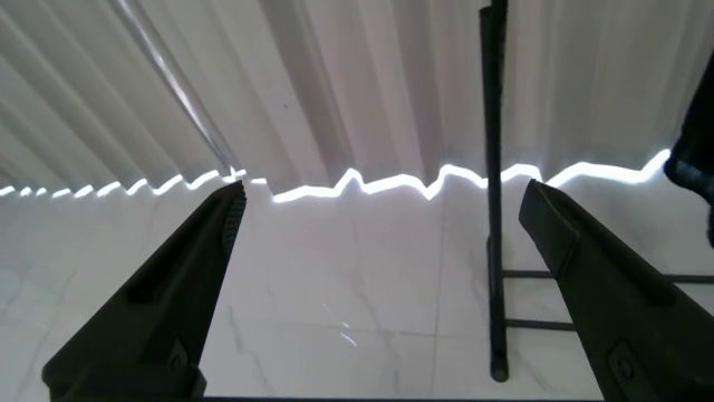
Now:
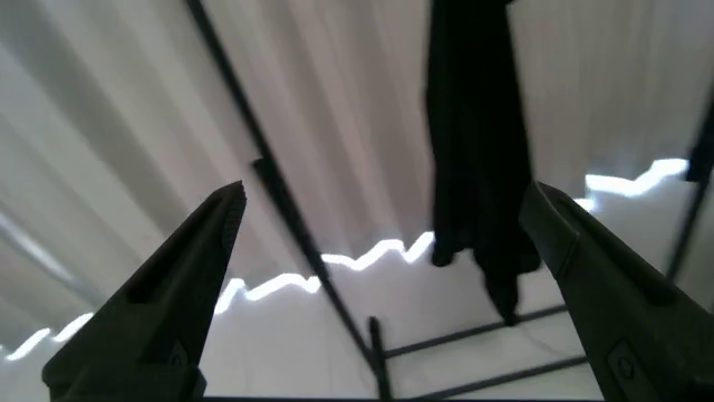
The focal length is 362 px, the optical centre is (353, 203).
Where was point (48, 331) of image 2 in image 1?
[183, 178]
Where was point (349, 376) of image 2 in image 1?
[460, 284]
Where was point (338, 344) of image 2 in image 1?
[452, 252]
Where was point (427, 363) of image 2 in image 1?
[549, 293]
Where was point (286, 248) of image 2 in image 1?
[414, 147]
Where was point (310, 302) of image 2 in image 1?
[427, 206]
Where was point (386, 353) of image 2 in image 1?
[505, 272]
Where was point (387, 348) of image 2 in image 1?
[506, 268]
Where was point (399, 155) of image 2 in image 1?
[578, 65]
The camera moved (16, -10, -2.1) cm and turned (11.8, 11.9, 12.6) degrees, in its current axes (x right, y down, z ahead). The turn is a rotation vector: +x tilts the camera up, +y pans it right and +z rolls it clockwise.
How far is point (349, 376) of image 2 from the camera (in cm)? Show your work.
Match in image 1: (460, 284)
Lens distortion: small
With the camera's turn undone = (460, 284) rotated by (-11.8, -11.9, -12.6) degrees = (410, 343)
Parallax in x = 410 − 349 = 61 px
Pixels from centre = 410 − 353 = 57 px
Depth = (focal length × move right − pixels from centre × move ahead) / parallax = (362 × 16 − 57 × (-2.1)) / 61 = (5792 − (-119.7)) / 61 = 5911.7 / 61 = 96.9 cm
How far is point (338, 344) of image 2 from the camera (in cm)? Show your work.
Match in image 1: (452, 252)
Lens distortion: small
With the camera's turn undone = (452, 252) rotated by (-11.8, -11.9, -12.6) degrees = (394, 312)
Parallax in x = 394 − 338 = 56 px
Pixels from centre = 394 − 353 = 41 px
Depth = (focal length × move right − pixels from centre × move ahead) / parallax = (362 × 16 − 41 × (-2.1)) / 56 = (5792 − (-86.1)) / 56 = 5878.1 / 56 = 105.0 cm
